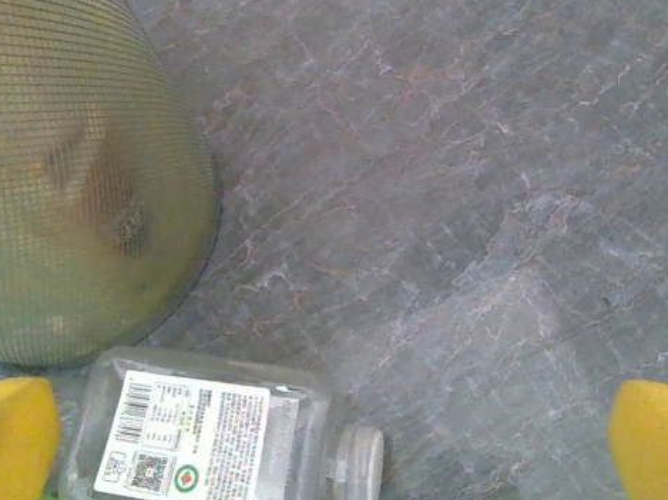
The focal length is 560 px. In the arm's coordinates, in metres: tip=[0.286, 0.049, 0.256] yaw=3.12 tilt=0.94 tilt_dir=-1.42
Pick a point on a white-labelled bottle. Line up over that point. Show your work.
White-labelled bottle: at (207, 443)
Spot straight below the gripper: (431, 454)
Gap right in the image ≈ -0.108 m
Gap up in the image ≈ 0.004 m
Image right, in the arm's axes = (cos(yaw), sin(yaw)) = (cos(3.12), sin(3.12)) = (-1.000, 0.022)
Image up, in the arm's axes = (-sin(yaw), cos(yaw)) = (-0.022, -1.000)
Move = gap right · image right + gap up · image up = -0.108 · (-1.000, 0.022) + 0.004 · (-0.022, -1.000) = (0.108, -0.006) m
New position = tip + move = (0.286, 0.049) + (0.108, -0.006) = (0.394, 0.043) m
Length of the move = √(0.108² + (-0.006)²) = 0.108 m
Lined up to begin with (within 0.02 m)? 0.108 ≥ 0.02, so no
